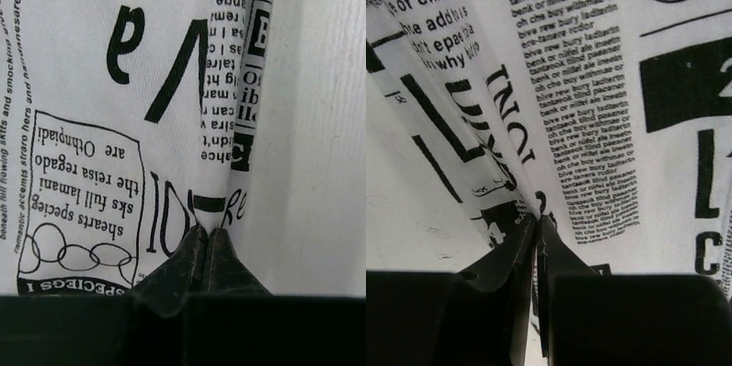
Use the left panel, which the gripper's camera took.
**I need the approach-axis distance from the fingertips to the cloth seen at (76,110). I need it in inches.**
2.5 in

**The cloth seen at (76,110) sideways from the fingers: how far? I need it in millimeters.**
left: 69 mm

